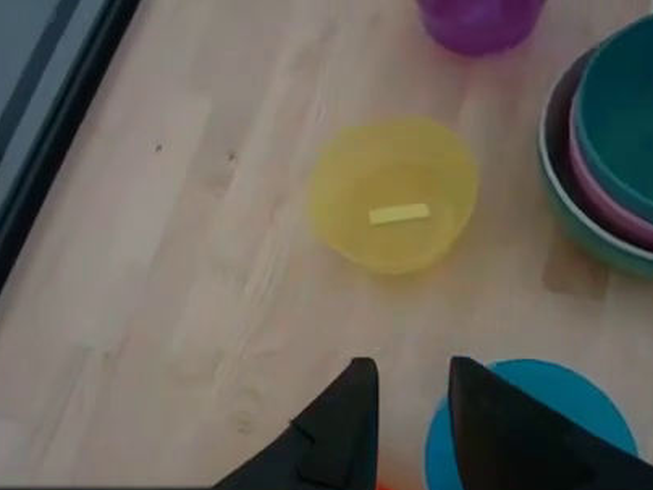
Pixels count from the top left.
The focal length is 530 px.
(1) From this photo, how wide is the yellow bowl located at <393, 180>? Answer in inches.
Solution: Around 4.6 in, I'd say.
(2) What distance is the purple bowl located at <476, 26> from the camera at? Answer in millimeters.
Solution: It's 417 mm away.
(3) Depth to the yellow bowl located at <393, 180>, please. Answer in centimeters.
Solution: Somewhere near 41.3 cm.
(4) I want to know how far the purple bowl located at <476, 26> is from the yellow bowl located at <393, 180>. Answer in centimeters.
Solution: approx 14.1 cm
